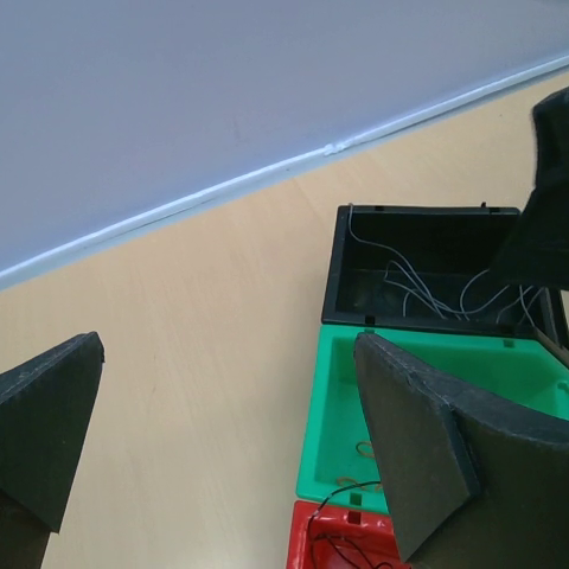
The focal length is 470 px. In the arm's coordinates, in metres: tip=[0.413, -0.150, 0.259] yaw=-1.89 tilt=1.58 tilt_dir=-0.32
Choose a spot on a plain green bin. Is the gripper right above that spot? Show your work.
Plain green bin: at (517, 370)
Spot straight below the gripper: (302, 523)
Error right in the image ≈ 0.157 m
Error up in the image ≈ 0.074 m
Image right, in the arm's axes = (cos(yaw), sin(yaw)) = (cos(-1.89), sin(-1.89)) = (-0.314, -0.949)
Image up, in the arm's axes = (-sin(yaw), cos(yaw)) = (0.949, -0.314)
Move = error right × image right + error up × image up = 0.157 × (-0.314, -0.949) + 0.074 × (0.949, -0.314) = (0.021, -0.172) m
Target = tip + move = (0.413, -0.150) + (0.021, -0.172) = (0.434, -0.322) m
Distance to move = √(0.021² + (-0.172)²) = 0.173 m
Lined up (within 0.02 m)? 0.173 ≥ 0.02, so no
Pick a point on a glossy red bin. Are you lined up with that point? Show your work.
Glossy red bin: at (369, 530)
Spot straight below the gripper: (302, 523)
Error right in the image ≈ 0.042 m
Error up in the image ≈ -0.023 m
Image right, in the arm's axes = (cos(yaw), sin(yaw)) = (cos(-1.89), sin(-1.89)) = (-0.314, -0.949)
Image up, in the arm's axes = (-sin(yaw), cos(yaw)) = (0.949, -0.314)
Move = error right × image right + error up × image up = 0.042 × (-0.314, -0.949) + (-0.023) × (0.949, -0.314) = (-0.035, -0.033) m
Target = tip + move = (0.413, -0.150) + (-0.035, -0.033) = (0.378, -0.183) m
Distance to move = √((-0.035)² + (-0.033)²) = 0.048 m
Lined up (within 0.02 m)? 0.048 ≥ 0.02, so no
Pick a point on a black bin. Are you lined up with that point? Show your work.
Black bin: at (451, 243)
Spot straight below the gripper: (302, 523)
Error right in the image ≈ 0.149 m
Error up in the image ≈ 0.202 m
Image right, in the arm's axes = (cos(yaw), sin(yaw)) = (cos(-1.89), sin(-1.89)) = (-0.314, -0.949)
Image up, in the arm's axes = (-sin(yaw), cos(yaw)) = (0.949, -0.314)
Move = error right × image right + error up × image up = 0.149 × (-0.314, -0.949) + 0.202 × (0.949, -0.314) = (0.145, -0.205) m
Target = tip + move = (0.413, -0.150) + (0.145, -0.205) = (0.558, -0.355) m
Distance to move = √(0.145² + (-0.205)²) = 0.251 m
Lined up (within 0.02 m)? 0.251 ≥ 0.02, so no
